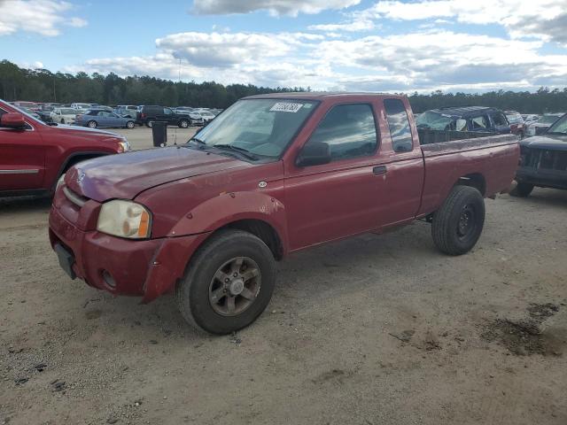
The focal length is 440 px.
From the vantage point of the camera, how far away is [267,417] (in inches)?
99.3

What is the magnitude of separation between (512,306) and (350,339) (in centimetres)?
164

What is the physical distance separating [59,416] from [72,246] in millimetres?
1163

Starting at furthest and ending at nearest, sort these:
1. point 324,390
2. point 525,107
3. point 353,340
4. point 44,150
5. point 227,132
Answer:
point 525,107 > point 44,150 > point 227,132 > point 353,340 > point 324,390

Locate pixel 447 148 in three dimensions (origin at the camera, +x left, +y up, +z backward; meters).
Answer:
(-1.84, 0.72, -4.97)

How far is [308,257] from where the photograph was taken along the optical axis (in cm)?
509

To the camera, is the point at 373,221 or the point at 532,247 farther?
the point at 532,247

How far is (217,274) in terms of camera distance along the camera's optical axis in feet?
10.5

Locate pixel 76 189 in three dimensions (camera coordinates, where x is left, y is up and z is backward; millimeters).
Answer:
(1584, 180, -3402)

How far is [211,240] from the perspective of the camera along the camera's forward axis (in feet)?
10.4

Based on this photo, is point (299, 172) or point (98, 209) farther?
point (299, 172)

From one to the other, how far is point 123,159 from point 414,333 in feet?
9.07

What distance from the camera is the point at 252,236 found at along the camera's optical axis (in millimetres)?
3318

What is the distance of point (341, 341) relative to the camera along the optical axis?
3320 mm

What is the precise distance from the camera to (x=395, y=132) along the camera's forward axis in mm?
4461

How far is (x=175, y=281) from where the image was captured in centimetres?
308

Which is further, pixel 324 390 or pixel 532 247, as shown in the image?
pixel 532 247

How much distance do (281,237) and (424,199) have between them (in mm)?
1987

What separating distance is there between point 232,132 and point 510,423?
3.16 metres

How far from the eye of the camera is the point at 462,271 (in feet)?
15.7

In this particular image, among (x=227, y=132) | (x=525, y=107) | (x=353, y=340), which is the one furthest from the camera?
(x=525, y=107)

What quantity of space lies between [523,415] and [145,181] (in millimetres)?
2795

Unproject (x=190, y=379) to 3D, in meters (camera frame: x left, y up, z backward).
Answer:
(0.60, -1.07, -2.85)
